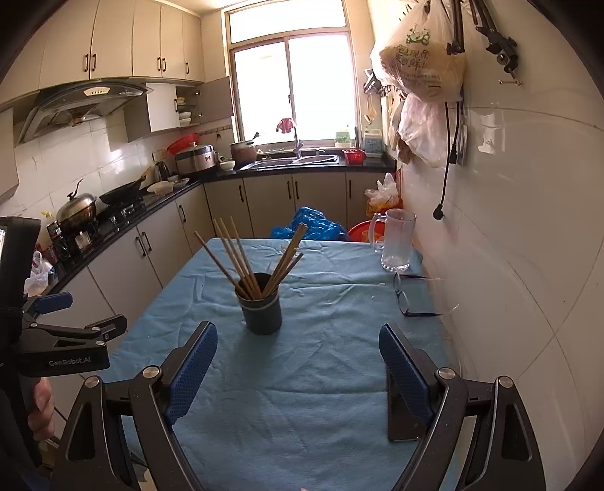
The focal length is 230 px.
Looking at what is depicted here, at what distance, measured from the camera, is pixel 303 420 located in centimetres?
29.0

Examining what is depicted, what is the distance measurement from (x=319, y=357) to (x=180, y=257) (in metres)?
1.379

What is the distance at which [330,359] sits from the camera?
384mm

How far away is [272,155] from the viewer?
194.6 centimetres

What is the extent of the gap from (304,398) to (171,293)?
17.76 inches

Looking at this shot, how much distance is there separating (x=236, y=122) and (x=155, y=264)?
151.1 cm

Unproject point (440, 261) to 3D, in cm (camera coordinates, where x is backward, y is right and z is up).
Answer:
(-68.8, 49.0, 0.0)

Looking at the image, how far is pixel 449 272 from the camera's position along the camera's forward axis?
619mm

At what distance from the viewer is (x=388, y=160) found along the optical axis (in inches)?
58.80

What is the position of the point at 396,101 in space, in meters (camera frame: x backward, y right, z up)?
(-0.838, 0.469, 0.764)

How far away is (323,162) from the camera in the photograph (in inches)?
59.18

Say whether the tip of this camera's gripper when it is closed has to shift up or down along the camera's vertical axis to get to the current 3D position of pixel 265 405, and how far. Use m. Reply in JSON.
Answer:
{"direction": "down", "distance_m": 0.193}

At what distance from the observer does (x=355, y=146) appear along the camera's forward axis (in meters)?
1.786

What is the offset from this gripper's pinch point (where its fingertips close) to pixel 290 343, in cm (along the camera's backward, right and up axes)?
(-29.1, -1.4, -12.0)

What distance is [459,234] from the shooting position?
546mm

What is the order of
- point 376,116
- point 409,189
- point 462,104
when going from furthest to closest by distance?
1. point 376,116
2. point 409,189
3. point 462,104

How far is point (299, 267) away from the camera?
0.626 m

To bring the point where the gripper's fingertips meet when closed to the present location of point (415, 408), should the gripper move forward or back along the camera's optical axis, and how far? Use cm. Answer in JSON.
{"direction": "back", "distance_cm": 5.8}

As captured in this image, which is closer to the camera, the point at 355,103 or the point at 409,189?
the point at 409,189

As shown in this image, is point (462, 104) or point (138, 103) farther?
point (138, 103)

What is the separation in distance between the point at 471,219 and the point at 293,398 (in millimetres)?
579

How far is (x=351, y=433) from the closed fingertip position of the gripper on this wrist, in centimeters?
26.3

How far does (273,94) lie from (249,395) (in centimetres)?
222.7

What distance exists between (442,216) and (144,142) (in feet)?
7.110

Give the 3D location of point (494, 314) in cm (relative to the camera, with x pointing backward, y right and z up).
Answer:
(-35.1, 41.8, -11.2)

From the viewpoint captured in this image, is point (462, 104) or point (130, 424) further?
point (462, 104)

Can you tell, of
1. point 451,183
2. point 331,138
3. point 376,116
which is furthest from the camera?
point 331,138
